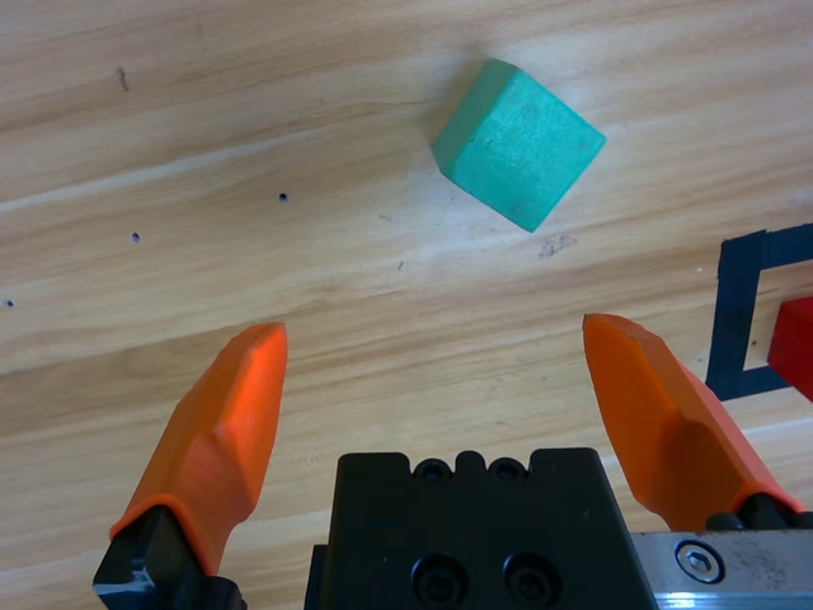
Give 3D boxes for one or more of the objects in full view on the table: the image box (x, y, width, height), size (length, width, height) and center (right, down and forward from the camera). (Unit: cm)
- green cube: [433, 60, 173, 171]; [4.1, 3.9, 4.1]; [3.7, -6.0, 18.2] cm

